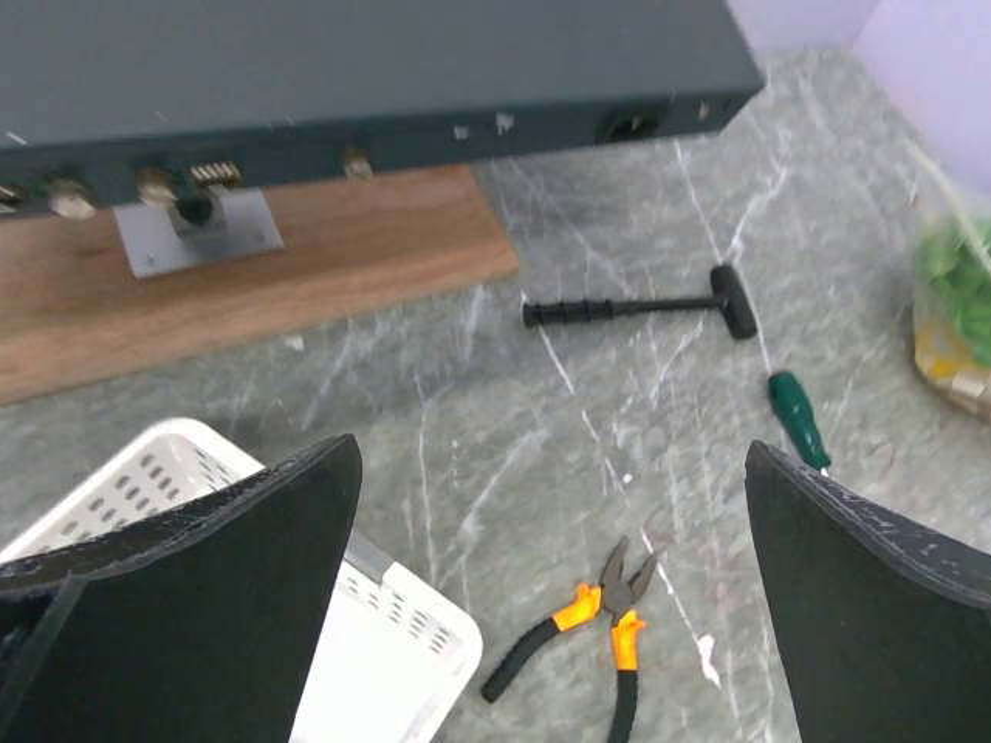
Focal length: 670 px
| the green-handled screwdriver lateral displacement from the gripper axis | right: 17.7 cm |
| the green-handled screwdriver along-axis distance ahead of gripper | 24.5 cm |
